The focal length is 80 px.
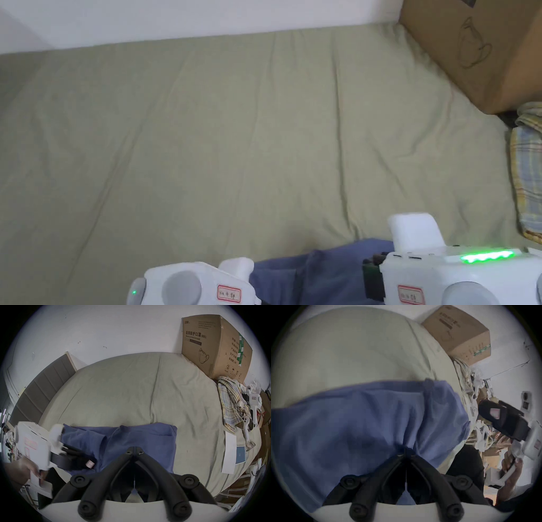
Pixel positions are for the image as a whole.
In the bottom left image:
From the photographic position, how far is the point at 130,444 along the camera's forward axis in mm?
205

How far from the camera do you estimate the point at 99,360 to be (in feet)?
2.797

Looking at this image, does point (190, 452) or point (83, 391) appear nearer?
point (190, 452)

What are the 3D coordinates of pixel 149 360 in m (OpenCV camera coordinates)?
(0.107, -0.420, 0.544)

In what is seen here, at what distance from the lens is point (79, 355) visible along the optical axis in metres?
0.748

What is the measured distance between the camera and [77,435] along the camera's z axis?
23.8 cm

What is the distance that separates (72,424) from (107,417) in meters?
0.189

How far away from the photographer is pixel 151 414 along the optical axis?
0.257m

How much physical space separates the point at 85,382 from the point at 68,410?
26.7cm

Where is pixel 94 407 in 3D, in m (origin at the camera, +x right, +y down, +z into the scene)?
(-0.180, -0.026, 0.319)

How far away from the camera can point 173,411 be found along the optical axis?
251mm

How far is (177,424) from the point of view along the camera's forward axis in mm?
223

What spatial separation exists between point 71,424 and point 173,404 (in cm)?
43.0

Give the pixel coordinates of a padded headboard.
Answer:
(44, 387)

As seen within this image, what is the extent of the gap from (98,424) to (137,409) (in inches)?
5.94

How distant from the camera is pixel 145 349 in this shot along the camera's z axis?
734mm

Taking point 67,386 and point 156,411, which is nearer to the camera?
point 156,411

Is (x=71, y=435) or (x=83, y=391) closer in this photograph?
(x=71, y=435)
